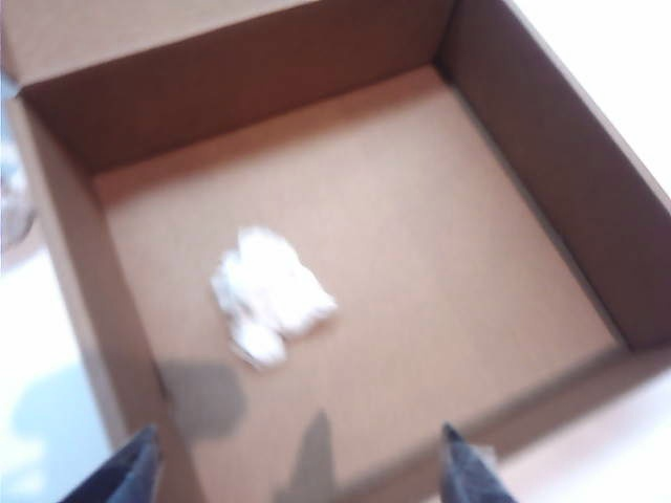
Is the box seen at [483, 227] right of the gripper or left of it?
right

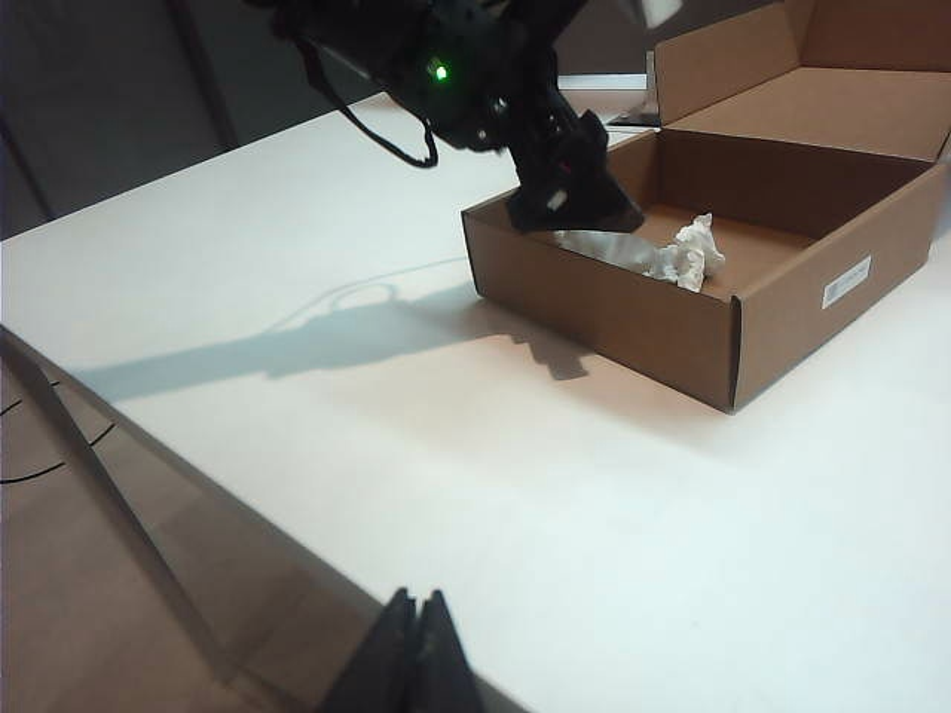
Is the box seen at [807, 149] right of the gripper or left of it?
right

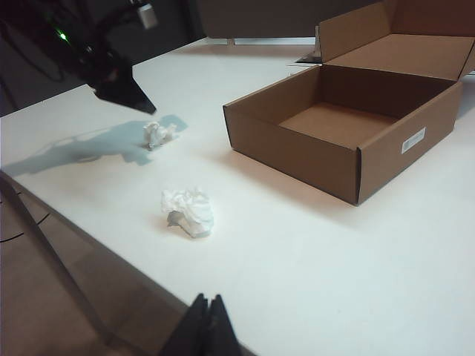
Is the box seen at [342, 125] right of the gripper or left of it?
right

